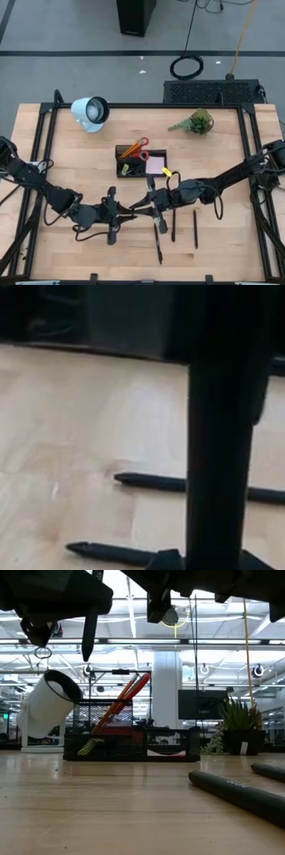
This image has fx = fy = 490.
depth to the point at [96, 369] = 53.5 cm
farther object (the point at [6, 291] | the black pen at [167, 483]) = the black pen at [167, 483]
range to the point at [78, 485] = 36.4 cm
which farther the point at [275, 557] or the point at [152, 342] = the point at [275, 557]
